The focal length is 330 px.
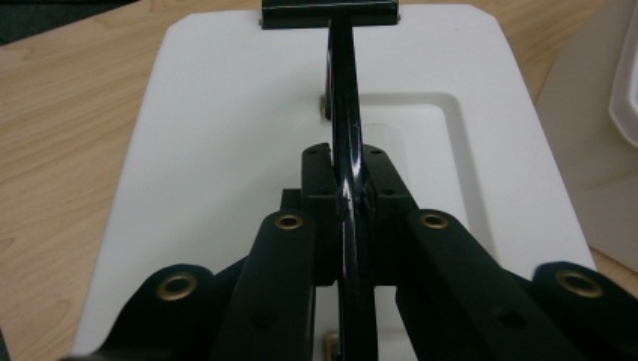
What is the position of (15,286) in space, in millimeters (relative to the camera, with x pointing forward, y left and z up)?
(218, 203, -71)

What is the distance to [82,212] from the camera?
24.0cm

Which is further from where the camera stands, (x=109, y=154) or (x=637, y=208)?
(x=109, y=154)

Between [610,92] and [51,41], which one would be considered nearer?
[610,92]

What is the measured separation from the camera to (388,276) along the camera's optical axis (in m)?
0.085

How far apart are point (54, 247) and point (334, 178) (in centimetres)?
23.8

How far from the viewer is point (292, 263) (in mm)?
64

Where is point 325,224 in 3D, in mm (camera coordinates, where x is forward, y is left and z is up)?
(84, -2, -11)

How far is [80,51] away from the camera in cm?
29.3

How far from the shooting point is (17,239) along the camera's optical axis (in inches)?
8.98

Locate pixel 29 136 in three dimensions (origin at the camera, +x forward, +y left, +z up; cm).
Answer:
(25.8, 23.1, 3.6)

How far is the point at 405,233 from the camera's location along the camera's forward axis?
7.6 cm

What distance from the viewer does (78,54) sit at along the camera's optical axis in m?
0.292

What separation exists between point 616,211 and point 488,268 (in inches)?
9.25

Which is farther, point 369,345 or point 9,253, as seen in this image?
point 9,253

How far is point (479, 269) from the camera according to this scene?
0.060 meters

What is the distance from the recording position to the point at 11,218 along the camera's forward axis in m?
0.233

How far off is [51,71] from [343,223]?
32.6 cm

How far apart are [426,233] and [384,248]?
0.015m

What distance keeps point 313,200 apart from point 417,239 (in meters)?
0.027

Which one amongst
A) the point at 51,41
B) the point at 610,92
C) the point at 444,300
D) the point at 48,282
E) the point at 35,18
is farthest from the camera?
the point at 35,18

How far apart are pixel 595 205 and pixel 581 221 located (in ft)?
0.094

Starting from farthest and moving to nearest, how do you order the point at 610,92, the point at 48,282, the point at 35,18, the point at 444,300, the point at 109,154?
the point at 35,18 > the point at 109,154 > the point at 48,282 > the point at 610,92 > the point at 444,300
